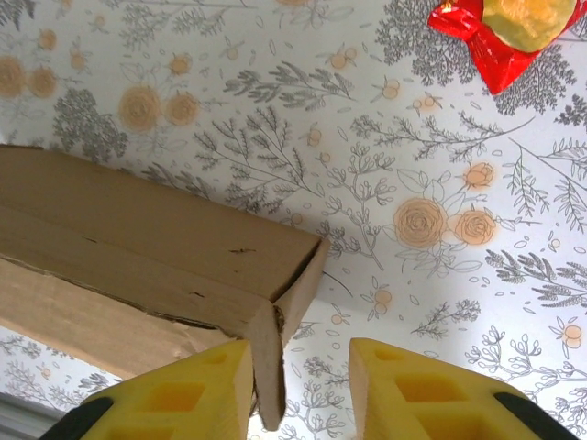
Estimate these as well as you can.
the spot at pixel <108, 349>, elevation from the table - 17.4 cm
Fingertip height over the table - 20.2 cm
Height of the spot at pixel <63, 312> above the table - 17.3 cm
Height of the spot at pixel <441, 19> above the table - 2.9 cm
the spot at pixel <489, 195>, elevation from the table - 0.0 cm
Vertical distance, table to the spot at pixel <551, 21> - 2.2 cm
